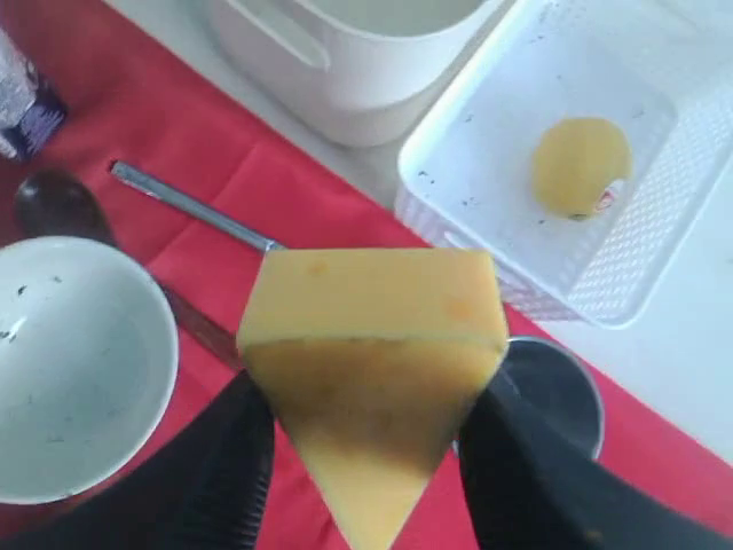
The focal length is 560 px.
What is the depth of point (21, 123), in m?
0.33
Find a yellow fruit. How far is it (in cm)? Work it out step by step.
Position in the image: (581, 157)
Opposite edges: (582, 118), (582, 218)
Size in the image = 218 − 118 = 100 px
True size ≈ 6.1 cm
Distance = focal length × true size / size in the image = 560 × 6.1 / 100 = 34.2 cm
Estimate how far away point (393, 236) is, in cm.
36.0
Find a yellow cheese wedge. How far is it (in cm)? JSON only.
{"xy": [372, 348], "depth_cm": 9.7}
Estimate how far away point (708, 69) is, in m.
0.37
